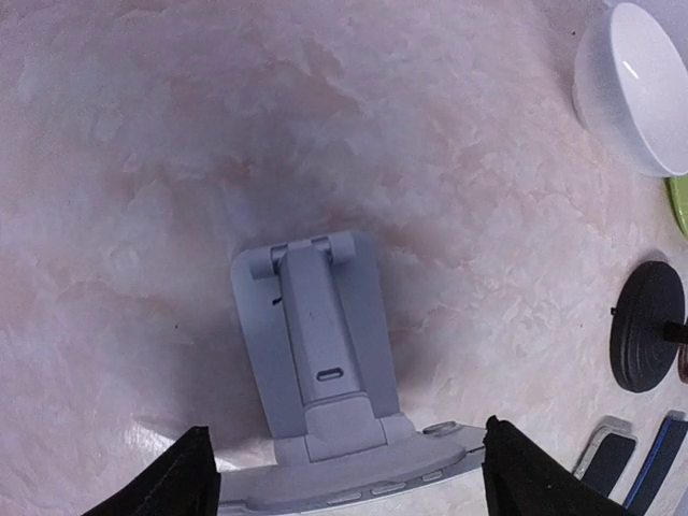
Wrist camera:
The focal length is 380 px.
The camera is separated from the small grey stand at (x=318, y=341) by 0.131 m.
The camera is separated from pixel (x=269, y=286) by 0.164 m.
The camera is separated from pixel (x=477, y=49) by 0.201 m.
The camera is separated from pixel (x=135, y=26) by 0.154 m.
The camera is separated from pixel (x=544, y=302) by 0.218 m.
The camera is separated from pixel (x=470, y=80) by 0.200 m.
